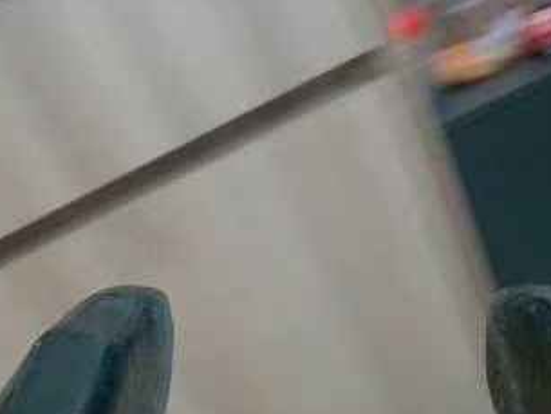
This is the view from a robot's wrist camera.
### is the surface at column 273, row 324 more distant from the lens than the surface at column 548, row 93
(Y/N)
N

### am i right that the surface at column 100, row 4 is further from camera than the surface at column 519, row 331
(Y/N)
Y

### Compare the depth of the surface at column 528, row 9 and the surface at column 174, row 60. Which is farther?
surface at column 528, row 9

### How far away does the surface at column 535, row 103 sit from the point where this was shot in cm?
80.8

### Distance of the surface at column 535, row 103 relative to the surface at column 528, row 9 in cm?
15.3

